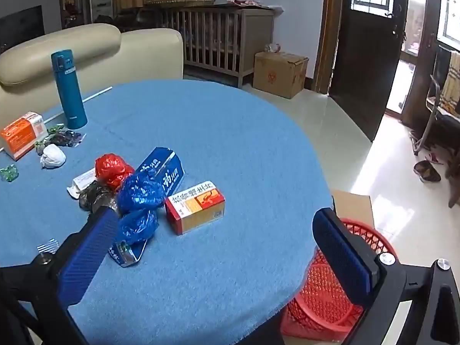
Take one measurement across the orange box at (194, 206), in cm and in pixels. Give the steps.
Physical size ≈ 5.6 cm
Edge pixels: (187, 189), (202, 223)
Size in the image = √((202 - 187)² + (223 - 189)²) = 37 px
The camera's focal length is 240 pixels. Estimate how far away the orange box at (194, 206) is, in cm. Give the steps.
Distance from the camera = focal length · physical size / size in the image = 240 · 5.6 / 37 = 36.3 cm
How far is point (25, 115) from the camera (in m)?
0.505
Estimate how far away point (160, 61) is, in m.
1.030
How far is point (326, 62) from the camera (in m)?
2.183
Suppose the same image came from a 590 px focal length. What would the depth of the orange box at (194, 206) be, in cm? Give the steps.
Distance from the camera = focal length · physical size / size in the image = 590 · 5.6 / 37 = 89.3 cm
